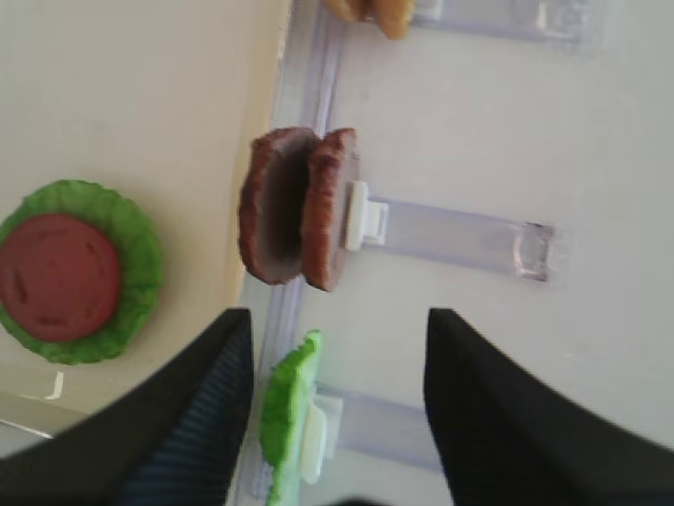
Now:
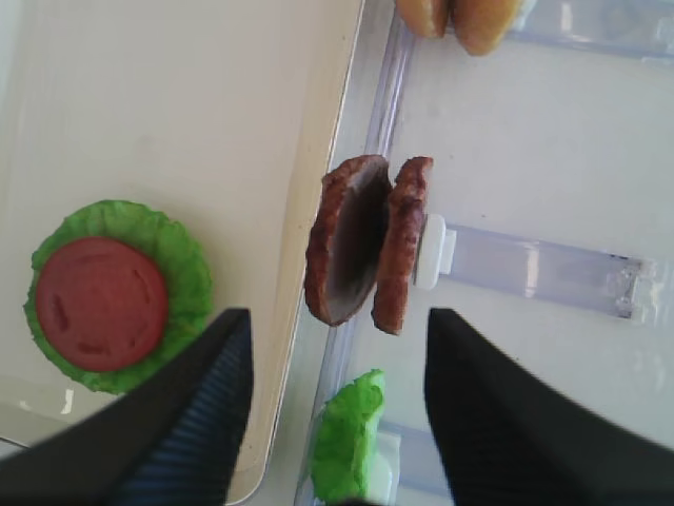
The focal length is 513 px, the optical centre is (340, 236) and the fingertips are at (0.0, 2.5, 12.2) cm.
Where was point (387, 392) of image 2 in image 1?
[323, 352]
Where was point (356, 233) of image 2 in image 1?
[287, 197]
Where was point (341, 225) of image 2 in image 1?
[270, 186]
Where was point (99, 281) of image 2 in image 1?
[56, 256]
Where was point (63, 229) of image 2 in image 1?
[23, 208]
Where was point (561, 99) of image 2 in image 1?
[473, 81]
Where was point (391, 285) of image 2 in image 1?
[313, 237]
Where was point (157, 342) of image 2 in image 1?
[112, 313]
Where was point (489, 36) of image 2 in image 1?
[398, 15]
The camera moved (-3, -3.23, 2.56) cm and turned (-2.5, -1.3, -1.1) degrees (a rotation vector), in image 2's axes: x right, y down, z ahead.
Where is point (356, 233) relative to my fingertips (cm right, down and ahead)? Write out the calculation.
Match in image 1: (287, 197)
Lens distortion: small
With the camera's turn undone = (287, 197) rotated by (2.5, 1.3, 1.1) degrees = (300, 174)
Parallax in y = 174 - 233 = -59 px
Pixels from centre = 174 - 236 = -62 px
Depth = (focal length · move down - pixels from centre · move ahead) / parallax = (513 · (-3.23) - (-62) · 2.56) / (-59) = (-1656.99 - (-158.72)) / (-59) = -1498.27 / (-59) = 25.4 cm
Right of the camera = (x - centre x) · depth / focal length = (356 - 340) · 25.4 / 513 = 0.8 cm
Down from the camera = (y - centre y) · depth / focal length = (233 - 236) · 25.4 / 513 = -0.1 cm
From the fingertips = (right, down, depth) - fingertips = (0.8, -0.1, 25.4) - (0.0, 2.5, 12.2) = (0.8, -2.6, 13.2) cm
If I closed now, would that point be between the fingertips? no
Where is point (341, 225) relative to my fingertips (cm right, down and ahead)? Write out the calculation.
Match in image 1: (270, 186)
Lens distortion: small
With the camera's turn undone = (270, 186) rotated by (2.5, 1.3, 1.1) degrees = (283, 162)
Parallax in y = 162 - 225 = -63 px
Pixels from centre = 162 - 236 = -74 px
Depth = (focal length · move down - pixels from centre · move ahead) / parallax = (513 · (-3.23) - (-74) · 2.56) / (-63) = (-1656.99 - (-189.44)) / (-63) = -1467.55 / (-63) = 23.3 cm
Right of the camera = (x - centre x) · depth / focal length = (341 - 340) · 23.3 / 513 = 0.0 cm
Down from the camera = (y - centre y) · depth / focal length = (225 - 236) · 23.3 / 513 = -0.5 cm
From the fingertips = (right, down, depth) - fingertips = (0.0, -0.5, 23.3) - (0.0, 2.5, 12.2) = (0.0, -3.0, 11.1) cm
If I closed now, would that point be between the fingertips? no
